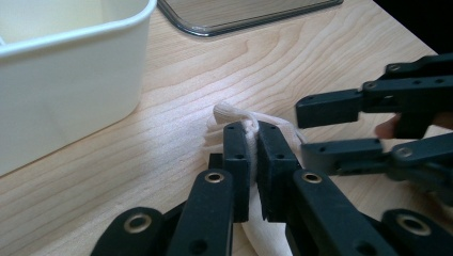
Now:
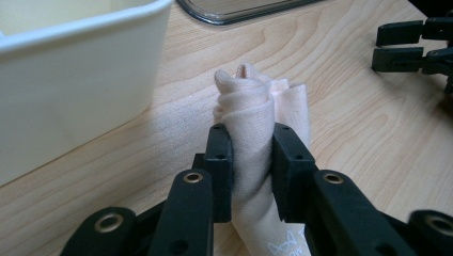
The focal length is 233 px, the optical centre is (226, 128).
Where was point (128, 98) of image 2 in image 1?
[115, 100]
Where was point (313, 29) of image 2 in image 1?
[295, 40]
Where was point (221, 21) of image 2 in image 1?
[207, 33]
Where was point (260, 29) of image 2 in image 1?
[243, 40]
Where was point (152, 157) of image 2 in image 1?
[137, 154]
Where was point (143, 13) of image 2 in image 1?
[122, 26]
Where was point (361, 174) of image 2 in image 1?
hidden
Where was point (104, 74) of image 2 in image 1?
[90, 77]
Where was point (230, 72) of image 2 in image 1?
[213, 78]
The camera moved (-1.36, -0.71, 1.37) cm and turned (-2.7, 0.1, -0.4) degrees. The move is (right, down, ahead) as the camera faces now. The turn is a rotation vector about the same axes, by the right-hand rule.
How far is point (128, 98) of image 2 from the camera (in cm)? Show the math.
Match in image 1: (115, 100)
Lens distortion: small
With the camera's turn undone = (115, 100) rotated by (2.7, -0.1, 0.4) degrees = (114, 88)
Shift in x = 114 - 128 = -14 px
Pixels from centre = 114 - 226 = -112 px
Depth = (focal length * move right - pixels from centre * move ahead) / shift = (233 * (-1.36) - (-112) * 1.37) / (-14) = (-316.88 - (-153.44)) / (-14) = -163.44 / (-14) = 11.7 cm
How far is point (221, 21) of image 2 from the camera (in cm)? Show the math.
Match in image 1: (207, 33)
Lens distortion: small
With the camera's turn undone = (207, 33) rotated by (2.7, -0.1, 0.4) degrees = (207, 20)
Shift in x = 207 - 221 = -14 px
Pixels from centre = 207 - 226 = -19 px
Depth = (focal length * move right - pixels from centre * move ahead) / shift = (233 * (-1.36) - (-19) * 1.37) / (-14) = (-316.88 - (-26.03)) / (-14) = -290.85 / (-14) = 20.8 cm
